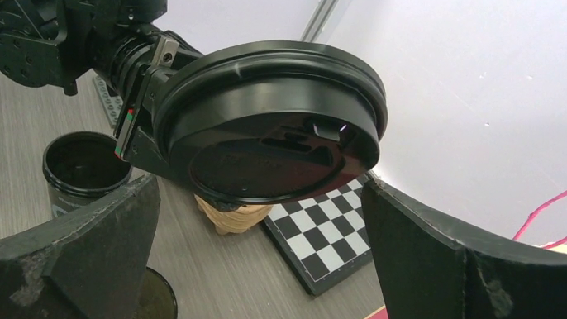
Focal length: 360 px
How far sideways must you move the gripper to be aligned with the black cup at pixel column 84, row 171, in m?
My estimate is 0.217 meters left.
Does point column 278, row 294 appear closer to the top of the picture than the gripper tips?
No.
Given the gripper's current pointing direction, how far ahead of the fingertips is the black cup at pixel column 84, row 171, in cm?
Still 16.8 centimeters.
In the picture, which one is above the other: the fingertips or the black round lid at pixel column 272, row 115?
In the picture, the black round lid at pixel column 272, row 115 is above the fingertips.
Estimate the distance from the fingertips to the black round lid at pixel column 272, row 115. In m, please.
I'd put it at 0.049 meters.
